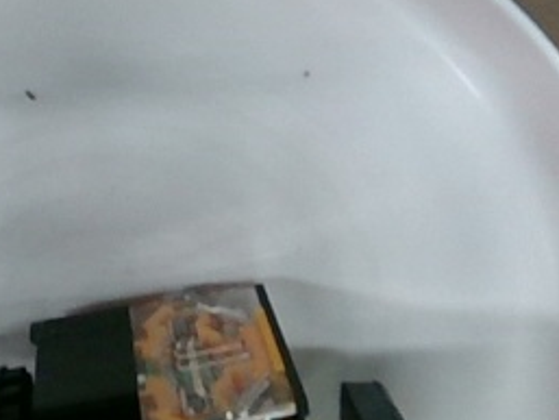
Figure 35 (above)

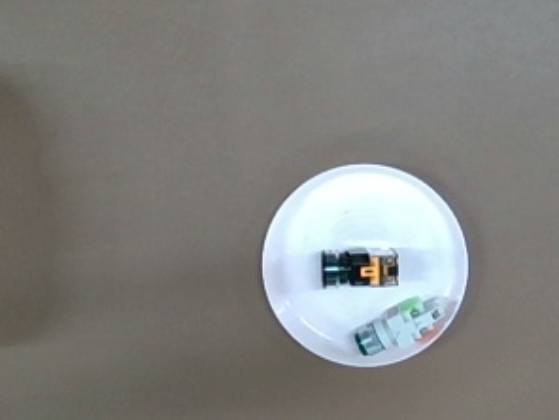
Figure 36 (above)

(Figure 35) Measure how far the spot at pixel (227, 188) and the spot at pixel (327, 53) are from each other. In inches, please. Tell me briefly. Looks like 1.2 inches.
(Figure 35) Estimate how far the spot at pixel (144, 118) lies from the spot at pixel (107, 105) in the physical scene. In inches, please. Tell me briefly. Close to 0.3 inches.
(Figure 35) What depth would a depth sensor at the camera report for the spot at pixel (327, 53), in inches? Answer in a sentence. The depth is 5.7 inches.
